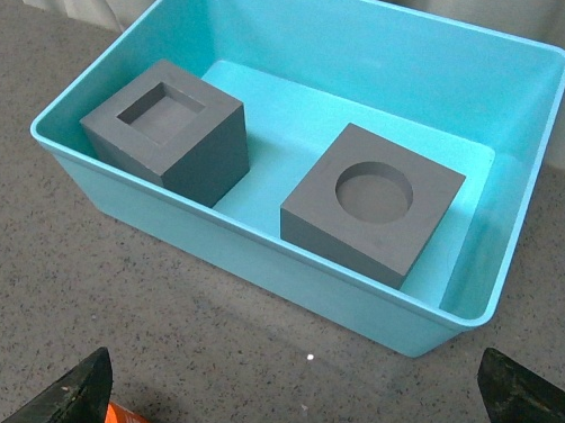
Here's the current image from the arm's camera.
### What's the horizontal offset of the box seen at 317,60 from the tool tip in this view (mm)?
right: 56 millimeters

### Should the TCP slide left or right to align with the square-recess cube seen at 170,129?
left

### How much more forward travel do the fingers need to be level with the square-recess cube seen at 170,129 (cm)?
27.8 centimeters

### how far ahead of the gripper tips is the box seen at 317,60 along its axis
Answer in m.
0.388 meters

